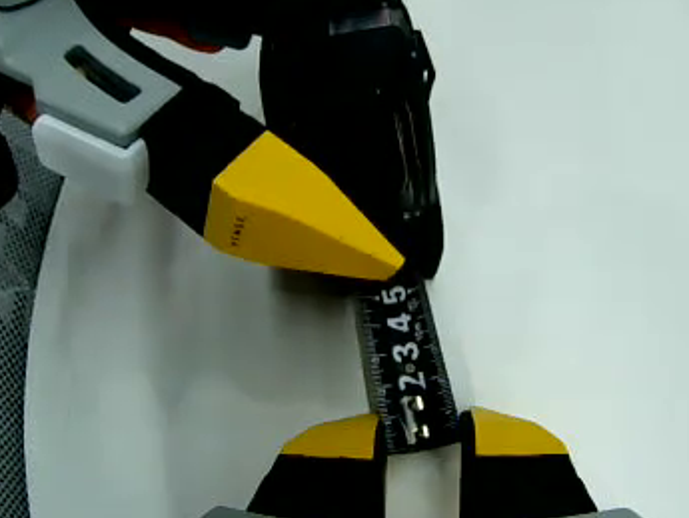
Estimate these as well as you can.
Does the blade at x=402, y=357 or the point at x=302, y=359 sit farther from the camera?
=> the point at x=302, y=359
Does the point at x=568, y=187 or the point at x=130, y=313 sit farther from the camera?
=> the point at x=130, y=313
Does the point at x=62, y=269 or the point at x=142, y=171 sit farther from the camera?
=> the point at x=62, y=269
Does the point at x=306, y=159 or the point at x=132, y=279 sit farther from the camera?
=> the point at x=132, y=279
